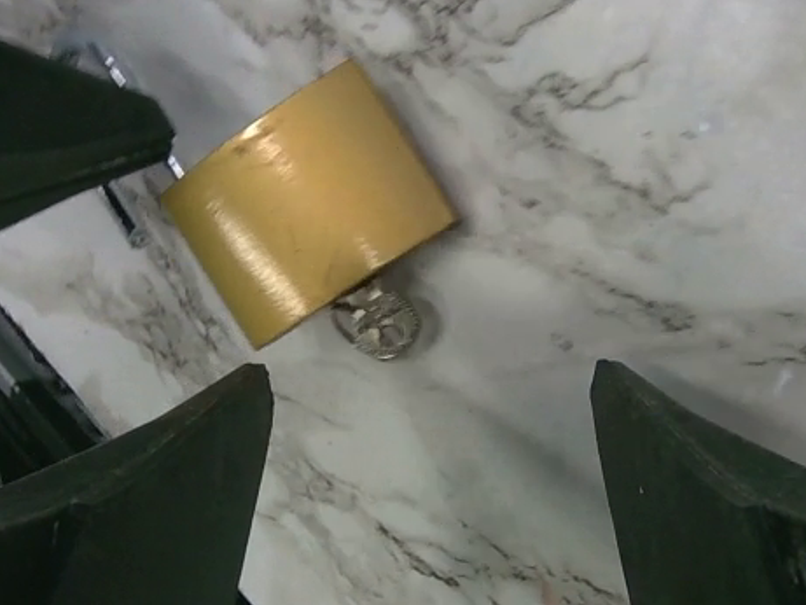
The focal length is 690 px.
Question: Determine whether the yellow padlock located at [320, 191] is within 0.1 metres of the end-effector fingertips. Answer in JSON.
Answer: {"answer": true}

